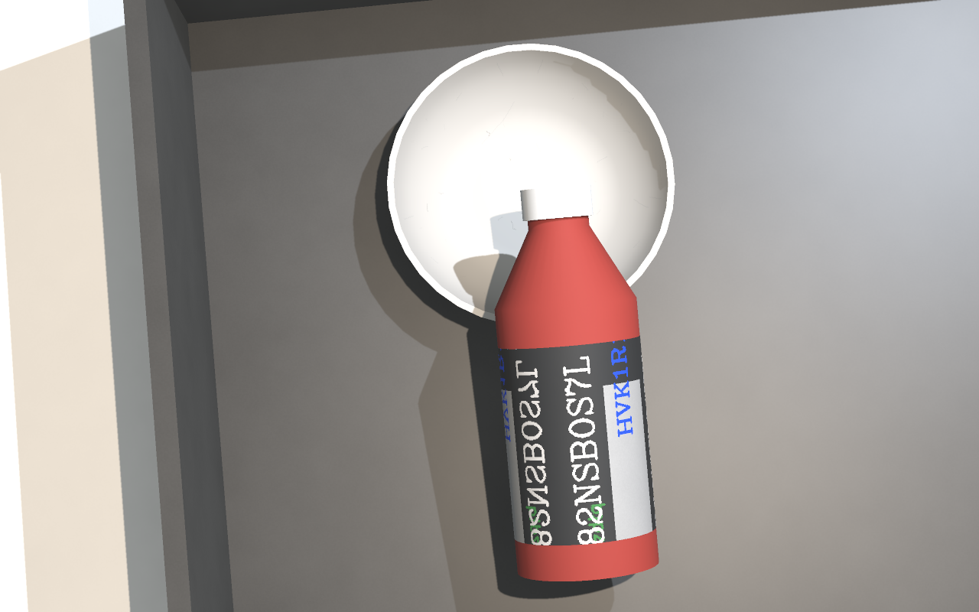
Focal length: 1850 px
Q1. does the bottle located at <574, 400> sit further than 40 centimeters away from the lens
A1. Yes

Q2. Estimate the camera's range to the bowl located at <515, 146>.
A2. Roughly 85.7 centimeters.

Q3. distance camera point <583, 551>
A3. I'd estimate 75.9 centimeters.

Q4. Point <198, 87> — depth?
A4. Depth: 86.5 centimeters.

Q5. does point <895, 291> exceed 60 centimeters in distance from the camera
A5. Yes

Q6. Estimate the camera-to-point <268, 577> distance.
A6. Its depth is about 83.4 centimeters.

